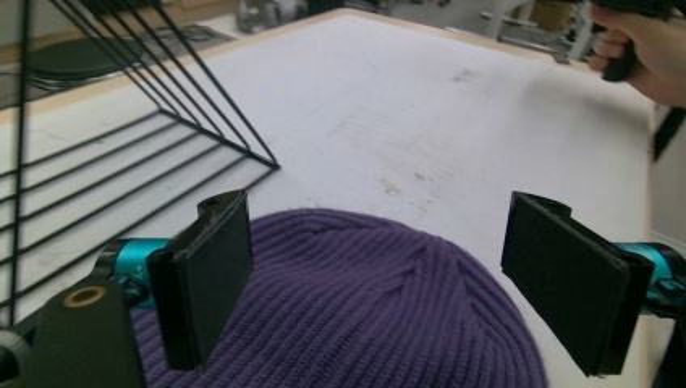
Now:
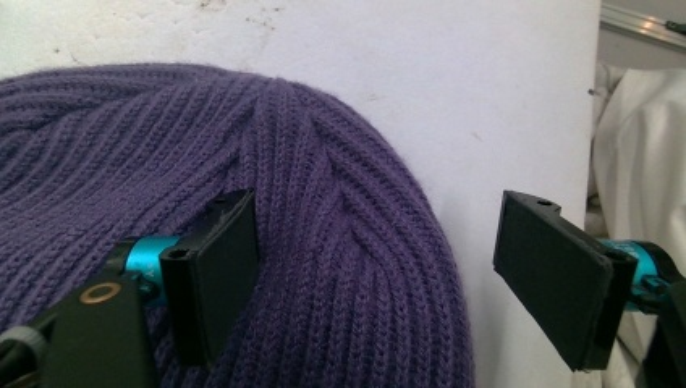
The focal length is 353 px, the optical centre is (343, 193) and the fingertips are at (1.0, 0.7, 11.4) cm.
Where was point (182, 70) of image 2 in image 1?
[386, 221]
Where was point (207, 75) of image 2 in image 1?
[400, 226]
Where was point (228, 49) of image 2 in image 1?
[399, 216]
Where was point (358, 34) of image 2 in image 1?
[476, 224]
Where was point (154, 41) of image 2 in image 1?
[359, 204]
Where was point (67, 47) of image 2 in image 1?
[314, 198]
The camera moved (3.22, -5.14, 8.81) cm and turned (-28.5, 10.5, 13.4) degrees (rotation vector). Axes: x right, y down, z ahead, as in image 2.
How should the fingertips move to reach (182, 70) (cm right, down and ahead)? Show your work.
Same point in image 1: (386, 221)
Lens distortion: small
Without the rotation = (386, 221) rotated by (28.5, -10.5, -13.4) degrees = (305, 34)
Shift in x = 305 - 182 = 123 px
Pixels from centre = 305 - 343 = -38 px
Depth = (focal length * move right - pixels from centre * move ahead) / shift = (353 * 3.22 - (-38) * 8.81) / 123 = (1136.66 - (-334.78)) / 123 = 1471.44 / 123 = 12.0 cm
Right of the camera = (x - centre x) * depth / focal length = (182 - 343) * 12.0 / 353 = -5.5 cm
Down from the camera = (y - centre y) * depth / focal length = (70 - 193) * 12.0 / 353 = -4.2 cm
From the fingertips = (right, down, depth) - fingertips = (-5.5, -4.2, 12.0) - (1.0, 0.7, 11.4) = (-6.5, -4.9, 0.6) cm
Between the fingers? no
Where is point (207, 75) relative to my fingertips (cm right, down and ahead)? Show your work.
Same point in image 1: (400, 226)
Lens distortion: small
Without the rotation = (400, 226) rotated by (28.5, -10.5, -13.4) degrees = (321, 36)
Shift in x = 321 - 207 = 114 px
Pixels from centre = 321 - 343 = -22 px
Depth = (focal length * move right - pixels from centre * move ahead) / shift = (353 * 3.22 - (-22) * 8.81) / 114 = (1136.66 - (-193.82)) / 114 = 1330.48 / 114 = 11.7 cm
Right of the camera = (x - centre x) * depth / focal length = (207 - 343) * 11.7 / 353 = -4.5 cm
Down from the camera = (y - centre y) * depth / focal length = (75 - 193) * 11.7 / 353 = -3.9 cm
From the fingertips = (right, down, depth) - fingertips = (-4.5, -3.9, 11.7) - (1.0, 0.7, 11.4) = (-5.5, -4.6, 0.3) cm
Between the fingers? no
